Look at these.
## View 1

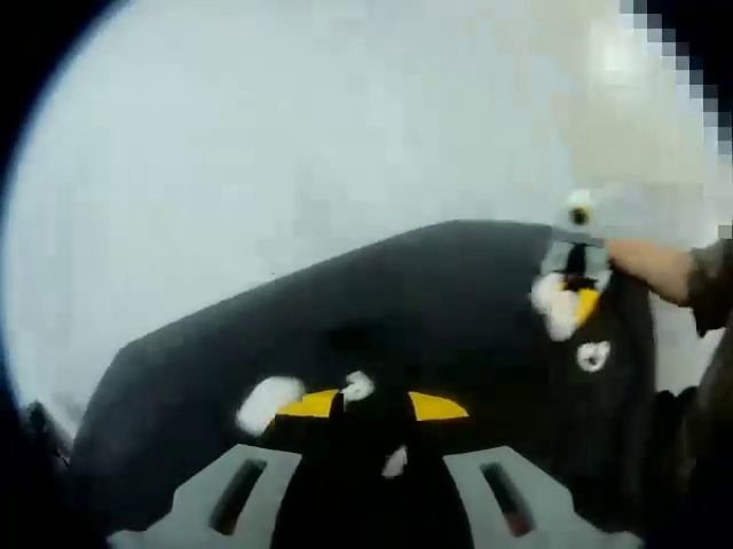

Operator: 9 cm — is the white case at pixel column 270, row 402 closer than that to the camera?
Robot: no
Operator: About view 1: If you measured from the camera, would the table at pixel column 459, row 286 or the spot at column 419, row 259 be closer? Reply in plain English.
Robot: Of the table at pixel column 459, row 286 and the spot at column 419, row 259, nearest the camera position is the table at pixel column 459, row 286.
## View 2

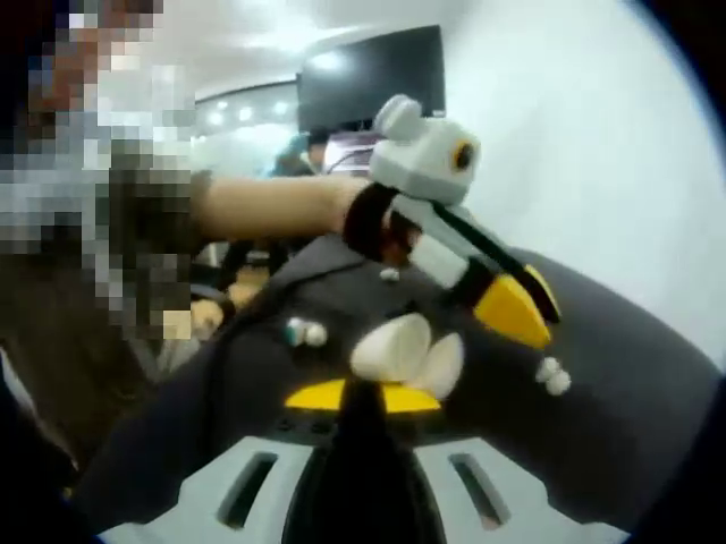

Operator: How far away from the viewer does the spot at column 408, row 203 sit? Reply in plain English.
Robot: Relative to the camera, the spot at column 408, row 203 sits at a depth of 15.2 cm.
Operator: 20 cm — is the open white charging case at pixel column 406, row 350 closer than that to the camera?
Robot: yes
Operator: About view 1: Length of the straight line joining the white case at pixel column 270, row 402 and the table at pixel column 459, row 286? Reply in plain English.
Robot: The distance from the white case at pixel column 270, row 402 to the table at pixel column 459, row 286 is 28.3 cm.
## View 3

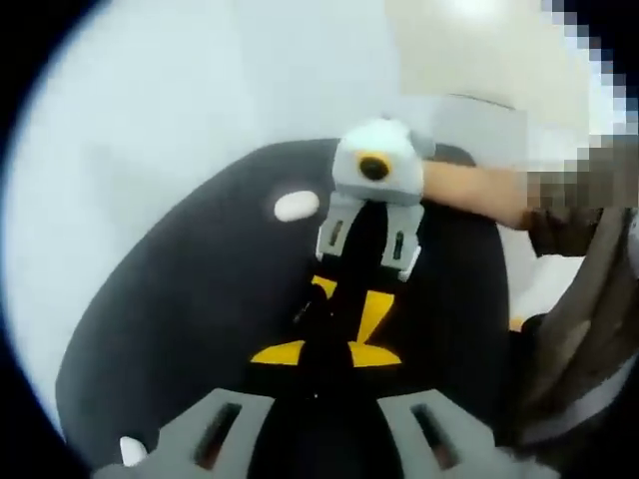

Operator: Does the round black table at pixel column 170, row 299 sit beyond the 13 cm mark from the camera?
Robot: yes
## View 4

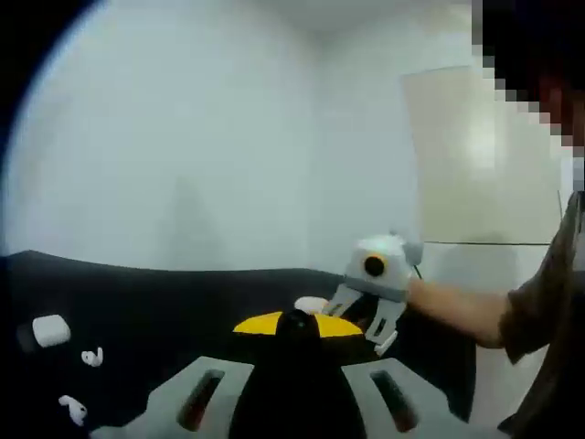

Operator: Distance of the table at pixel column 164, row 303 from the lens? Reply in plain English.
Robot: The distance between the lens and the table at pixel column 164, row 303 is 25.4 cm.
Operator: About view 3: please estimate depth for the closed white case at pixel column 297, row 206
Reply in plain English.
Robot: The closed white case at pixel column 297, row 206 has a depth from the camera of 28.1 cm.
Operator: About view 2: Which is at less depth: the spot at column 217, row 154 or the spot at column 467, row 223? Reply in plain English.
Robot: Weighing the spot at column 217, row 154 against the spot at column 467, row 223 for camera distance, the nearer is the spot at column 467, row 223.
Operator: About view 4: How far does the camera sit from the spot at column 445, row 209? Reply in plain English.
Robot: Relative to the camera, the spot at column 445, row 209 sits at a depth of 48.7 cm.
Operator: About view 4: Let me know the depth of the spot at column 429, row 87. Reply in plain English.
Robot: In camera coordinates, the spot at column 429, row 87 has a depth of 48.6 cm.
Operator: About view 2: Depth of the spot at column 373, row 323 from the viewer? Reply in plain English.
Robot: Relative to the camera, the spot at column 373, row 323 sits at a depth of 19.7 cm.
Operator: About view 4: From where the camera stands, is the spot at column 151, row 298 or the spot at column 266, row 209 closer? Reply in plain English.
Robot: For the spot at column 151, row 298 versus the spot at column 266, row 209, closer to the camera is the spot at column 151, row 298.
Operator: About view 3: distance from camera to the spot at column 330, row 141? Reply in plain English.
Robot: In camera coordinates, the spot at column 330, row 141 has a depth of 56.9 cm.
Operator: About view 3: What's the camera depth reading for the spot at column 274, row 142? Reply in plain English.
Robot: From the lens, the spot at column 274, row 142 is about 70.1 cm away.
